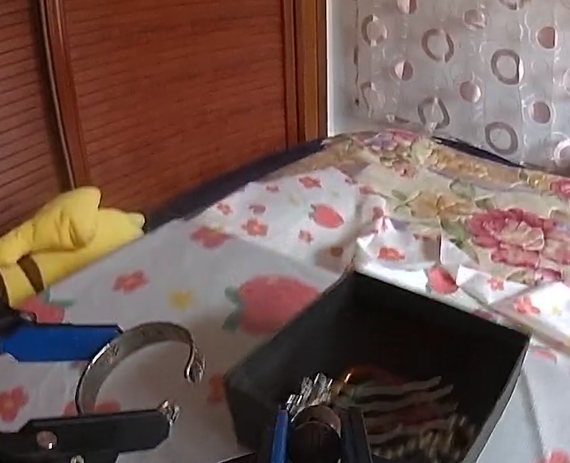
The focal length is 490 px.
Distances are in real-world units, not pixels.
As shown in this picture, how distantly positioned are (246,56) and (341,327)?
41.95 inches

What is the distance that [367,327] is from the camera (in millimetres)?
321

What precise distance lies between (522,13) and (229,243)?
1808 mm

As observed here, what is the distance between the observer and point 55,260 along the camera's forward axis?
0.665 meters

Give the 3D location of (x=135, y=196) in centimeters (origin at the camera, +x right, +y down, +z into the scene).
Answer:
(-33.6, -8.5, 107.7)

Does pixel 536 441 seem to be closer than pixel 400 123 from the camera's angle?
Yes

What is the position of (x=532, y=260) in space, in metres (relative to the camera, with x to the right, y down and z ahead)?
(0.516, 0.048, 0.934)

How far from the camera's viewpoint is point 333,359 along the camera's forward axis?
1.022ft

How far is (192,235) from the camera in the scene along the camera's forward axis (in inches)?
20.13

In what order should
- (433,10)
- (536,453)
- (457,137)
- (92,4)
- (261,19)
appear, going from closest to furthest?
(536,453) → (92,4) → (261,19) → (433,10) → (457,137)

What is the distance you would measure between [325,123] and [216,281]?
2150 millimetres

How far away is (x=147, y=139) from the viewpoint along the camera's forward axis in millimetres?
1064

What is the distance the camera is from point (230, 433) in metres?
0.280

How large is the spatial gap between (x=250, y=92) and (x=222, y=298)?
979 mm

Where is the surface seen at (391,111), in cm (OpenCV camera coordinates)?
(49.9, -57.9, 226.3)

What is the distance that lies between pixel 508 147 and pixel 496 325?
1948 mm

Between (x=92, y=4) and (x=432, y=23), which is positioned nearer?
(x=92, y=4)

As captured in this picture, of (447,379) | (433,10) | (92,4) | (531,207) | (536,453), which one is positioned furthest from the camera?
(433,10)

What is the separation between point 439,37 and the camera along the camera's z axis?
1969 millimetres

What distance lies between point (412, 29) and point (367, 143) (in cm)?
94.5

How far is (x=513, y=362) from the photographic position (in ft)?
0.828

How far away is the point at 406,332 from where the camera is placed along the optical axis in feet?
0.997

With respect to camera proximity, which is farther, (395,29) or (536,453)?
(395,29)
